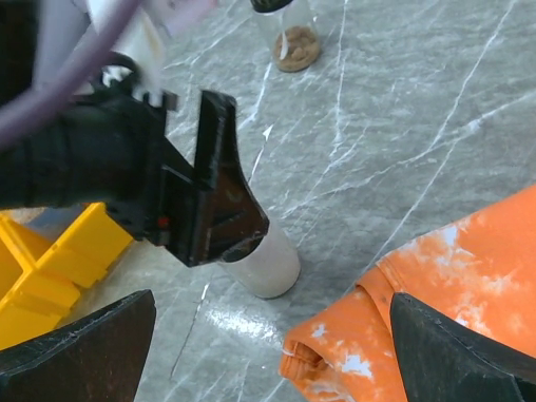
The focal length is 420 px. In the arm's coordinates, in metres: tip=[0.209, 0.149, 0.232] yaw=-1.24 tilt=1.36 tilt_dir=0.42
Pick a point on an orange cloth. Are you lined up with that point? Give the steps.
Orange cloth: pixel (521, 271)
Where the gripper would land if it went straight down: (366, 380)
Error right in the picture ≈ 0.118 m
Error up in the picture ≈ 0.074 m
Picture right, in the arm's axes = (cos(yaw), sin(yaw)) = (cos(-1.24), sin(-1.24)) = (0.325, -0.946)
Picture up, in the arm's axes = (-sin(yaw), cos(yaw)) = (0.946, 0.325)
Move = error right × picture right + error up × picture up = 0.118 × (0.325, -0.946) + 0.074 × (0.946, 0.325) = (0.108, -0.088) m
Target = tip + move = (0.209, 0.149) + (0.108, -0.088) = (0.317, 0.061) m
Distance to move = √(0.108² + (-0.088)²) = 0.139 m
Lined up (within 0.02 m)? 0.139 ≥ 0.02, so no
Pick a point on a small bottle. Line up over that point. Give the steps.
Small bottle: pixel (284, 20)
Where the gripper would land if it went straight down: (366, 380)
Error right in the picture ≈ -0.060 m
Error up in the picture ≈ 0.411 m
Picture right, in the arm's axes = (cos(yaw), sin(yaw)) = (cos(-1.24), sin(-1.24)) = (0.325, -0.946)
Picture up, in the arm's axes = (-sin(yaw), cos(yaw)) = (0.946, 0.325)
Move = error right × picture right + error up × picture up = -0.060 × (0.325, -0.946) + 0.411 × (0.946, 0.325) = (0.369, 0.190) m
Target = tip + move = (0.209, 0.149) + (0.369, 0.190) = (0.578, 0.339) m
Distance to move = √(0.369² + 0.190²) = 0.415 m
Already lined up (within 0.02 m)? 0.415 ≥ 0.02, so no
